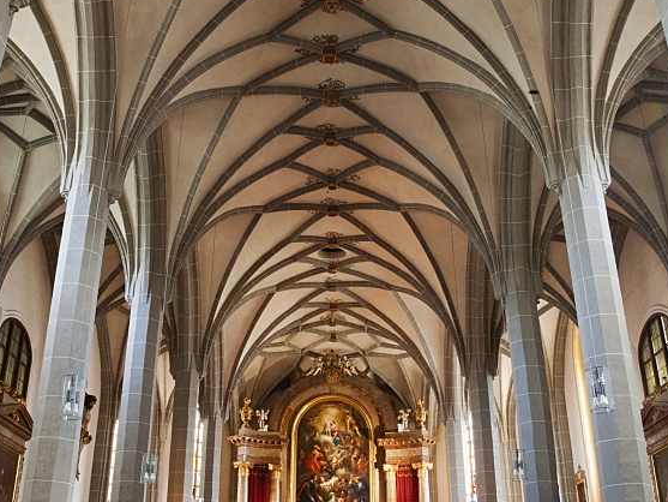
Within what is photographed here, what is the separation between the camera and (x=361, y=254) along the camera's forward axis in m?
26.1

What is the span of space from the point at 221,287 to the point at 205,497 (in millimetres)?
6326

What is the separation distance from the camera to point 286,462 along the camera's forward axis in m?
34.2

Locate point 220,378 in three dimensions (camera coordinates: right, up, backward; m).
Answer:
(-3.91, -4.35, -30.16)

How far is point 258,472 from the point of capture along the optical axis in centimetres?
3356

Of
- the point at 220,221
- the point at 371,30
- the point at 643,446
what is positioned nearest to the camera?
the point at 643,446

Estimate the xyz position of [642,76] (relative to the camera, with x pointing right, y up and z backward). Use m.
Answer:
(5.23, 2.97, -14.85)

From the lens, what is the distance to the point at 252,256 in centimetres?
2489

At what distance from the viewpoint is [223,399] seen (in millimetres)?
30115

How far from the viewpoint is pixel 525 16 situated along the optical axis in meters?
14.4

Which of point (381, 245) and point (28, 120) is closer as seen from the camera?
point (28, 120)

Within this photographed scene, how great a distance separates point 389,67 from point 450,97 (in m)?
1.47

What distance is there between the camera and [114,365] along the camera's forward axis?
1015 inches

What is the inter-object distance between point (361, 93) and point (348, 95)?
322 mm

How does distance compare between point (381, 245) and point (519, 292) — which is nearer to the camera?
point (519, 292)

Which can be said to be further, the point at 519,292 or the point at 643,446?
the point at 519,292

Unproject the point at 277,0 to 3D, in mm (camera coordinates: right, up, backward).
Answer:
(-1068, 4738, -16253)

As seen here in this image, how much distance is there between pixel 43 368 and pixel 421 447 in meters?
23.3

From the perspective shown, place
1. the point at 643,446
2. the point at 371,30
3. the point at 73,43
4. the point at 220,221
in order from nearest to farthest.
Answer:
the point at 643,446 → the point at 73,43 → the point at 371,30 → the point at 220,221

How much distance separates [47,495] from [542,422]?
8.84 m

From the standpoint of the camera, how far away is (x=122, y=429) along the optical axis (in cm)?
1595

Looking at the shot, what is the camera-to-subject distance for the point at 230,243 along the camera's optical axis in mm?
23991

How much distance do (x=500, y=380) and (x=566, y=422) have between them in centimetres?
605
